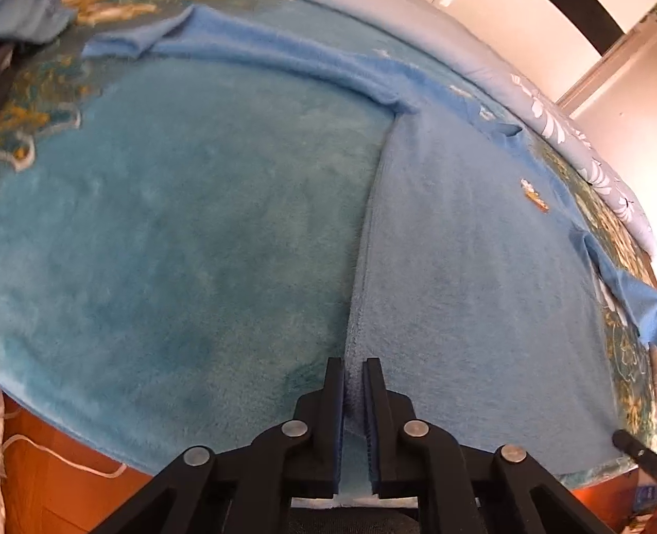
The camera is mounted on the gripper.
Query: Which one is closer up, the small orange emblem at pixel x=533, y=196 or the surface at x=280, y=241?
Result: The surface at x=280, y=241, by the look of it.
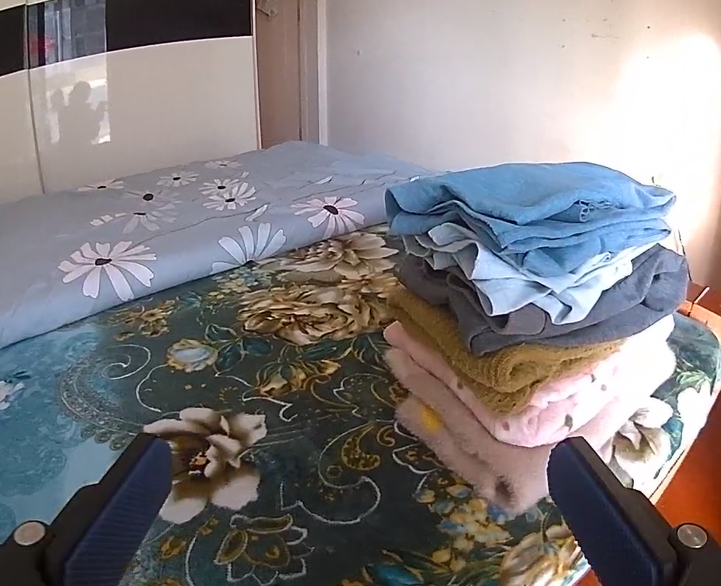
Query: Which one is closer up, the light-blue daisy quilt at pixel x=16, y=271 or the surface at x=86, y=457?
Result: The surface at x=86, y=457, by the look of it.
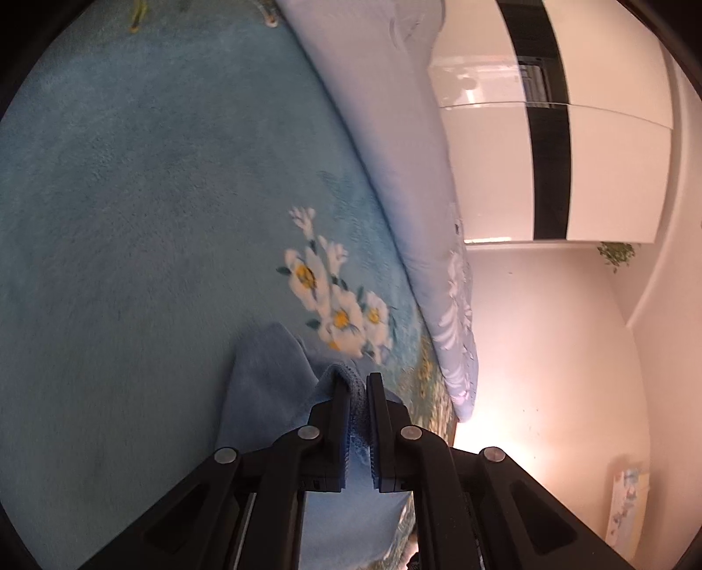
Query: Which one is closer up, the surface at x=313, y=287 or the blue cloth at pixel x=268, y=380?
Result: The blue cloth at pixel x=268, y=380, by the look of it.
